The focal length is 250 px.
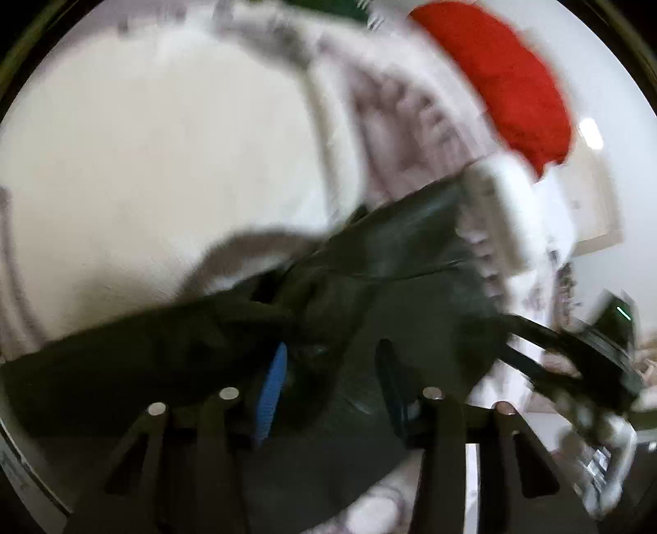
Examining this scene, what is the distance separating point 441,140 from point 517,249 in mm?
220

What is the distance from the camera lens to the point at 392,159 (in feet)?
0.88

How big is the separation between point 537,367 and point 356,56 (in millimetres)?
442

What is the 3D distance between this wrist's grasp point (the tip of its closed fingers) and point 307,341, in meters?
0.03

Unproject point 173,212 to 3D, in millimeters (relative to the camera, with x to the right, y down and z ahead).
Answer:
(-94, -37, 130)

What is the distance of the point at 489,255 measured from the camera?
0.39 m

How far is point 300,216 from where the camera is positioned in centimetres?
17.7

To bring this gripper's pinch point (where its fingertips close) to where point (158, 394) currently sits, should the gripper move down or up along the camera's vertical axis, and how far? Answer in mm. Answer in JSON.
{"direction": "down", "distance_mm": 31}

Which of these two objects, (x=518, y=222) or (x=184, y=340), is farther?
(x=518, y=222)

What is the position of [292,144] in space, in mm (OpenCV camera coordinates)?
(-29, -99, 177)

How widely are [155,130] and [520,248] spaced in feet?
1.60

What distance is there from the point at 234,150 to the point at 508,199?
0.40 m

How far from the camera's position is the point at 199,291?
0.14 metres

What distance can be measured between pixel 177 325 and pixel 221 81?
18.7 cm

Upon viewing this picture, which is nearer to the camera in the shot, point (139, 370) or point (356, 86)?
point (139, 370)

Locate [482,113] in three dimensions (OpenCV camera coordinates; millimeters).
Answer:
(470, -494, 569)

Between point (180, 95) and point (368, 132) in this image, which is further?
point (368, 132)

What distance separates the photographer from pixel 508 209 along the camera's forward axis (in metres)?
0.34

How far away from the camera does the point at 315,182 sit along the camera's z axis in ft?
0.61

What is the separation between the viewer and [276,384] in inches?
3.60

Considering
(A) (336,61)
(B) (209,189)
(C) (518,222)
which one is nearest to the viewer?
(B) (209,189)

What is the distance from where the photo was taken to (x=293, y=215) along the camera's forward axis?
0.17 metres

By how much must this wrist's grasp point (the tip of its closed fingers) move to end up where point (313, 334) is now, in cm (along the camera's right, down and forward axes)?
(-1.0, 0.2, 2.3)

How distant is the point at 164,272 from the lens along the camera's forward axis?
12.6 centimetres

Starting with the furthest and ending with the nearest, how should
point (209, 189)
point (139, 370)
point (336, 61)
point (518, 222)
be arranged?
point (518, 222) → point (336, 61) → point (209, 189) → point (139, 370)

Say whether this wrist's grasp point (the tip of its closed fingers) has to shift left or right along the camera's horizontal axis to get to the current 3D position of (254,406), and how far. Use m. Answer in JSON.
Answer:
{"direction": "left", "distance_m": 0.023}

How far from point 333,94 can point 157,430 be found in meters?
0.27
